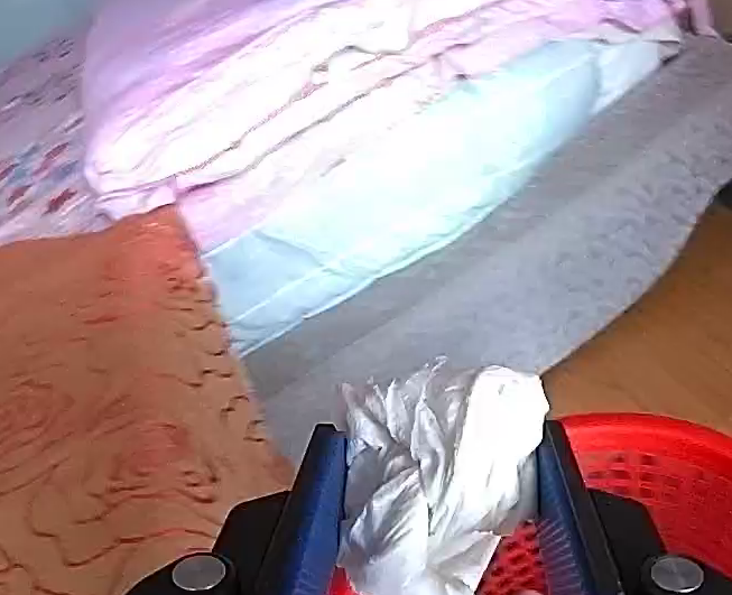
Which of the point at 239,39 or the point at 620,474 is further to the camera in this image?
the point at 239,39

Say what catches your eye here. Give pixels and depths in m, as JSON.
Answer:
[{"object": "crumpled white tissue", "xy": [438, 495], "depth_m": 0.100}]

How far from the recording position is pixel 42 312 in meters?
0.41

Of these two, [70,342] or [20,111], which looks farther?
[20,111]

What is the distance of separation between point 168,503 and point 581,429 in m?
0.18

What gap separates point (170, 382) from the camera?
338mm

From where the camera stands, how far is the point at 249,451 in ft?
1.22

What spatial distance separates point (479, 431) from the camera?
0.330 feet

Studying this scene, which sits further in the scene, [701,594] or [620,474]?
[620,474]

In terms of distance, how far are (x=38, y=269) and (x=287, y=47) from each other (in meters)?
0.43

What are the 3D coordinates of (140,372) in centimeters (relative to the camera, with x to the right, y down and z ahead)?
(-11.5, 3.8, 33.6)

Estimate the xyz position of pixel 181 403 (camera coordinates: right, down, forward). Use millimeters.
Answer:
(-91, 52, 328)

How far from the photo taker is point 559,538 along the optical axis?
90 millimetres

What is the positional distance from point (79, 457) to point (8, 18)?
3678 mm

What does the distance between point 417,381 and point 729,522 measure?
0.23m

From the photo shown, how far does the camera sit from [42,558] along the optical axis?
0.861ft

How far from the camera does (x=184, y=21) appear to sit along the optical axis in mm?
919

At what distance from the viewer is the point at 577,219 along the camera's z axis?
0.87 meters
